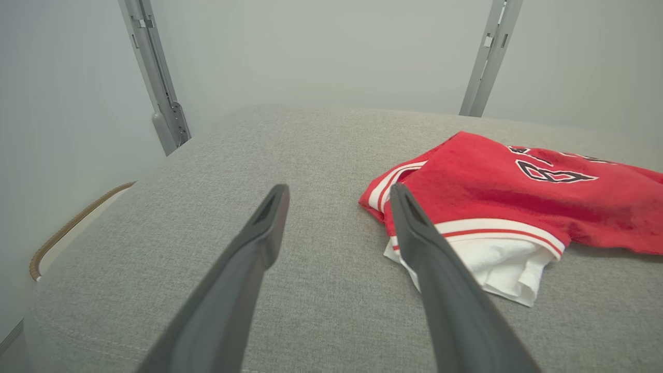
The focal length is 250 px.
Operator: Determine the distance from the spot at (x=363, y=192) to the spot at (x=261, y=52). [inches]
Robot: 26.9 in
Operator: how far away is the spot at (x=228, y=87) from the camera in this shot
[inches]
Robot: 33.4 in
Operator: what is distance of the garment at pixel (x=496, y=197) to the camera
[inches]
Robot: 8.8 in
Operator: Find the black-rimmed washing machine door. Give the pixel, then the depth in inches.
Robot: no black-rimmed washing machine door visible
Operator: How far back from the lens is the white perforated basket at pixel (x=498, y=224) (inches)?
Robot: white perforated basket not found
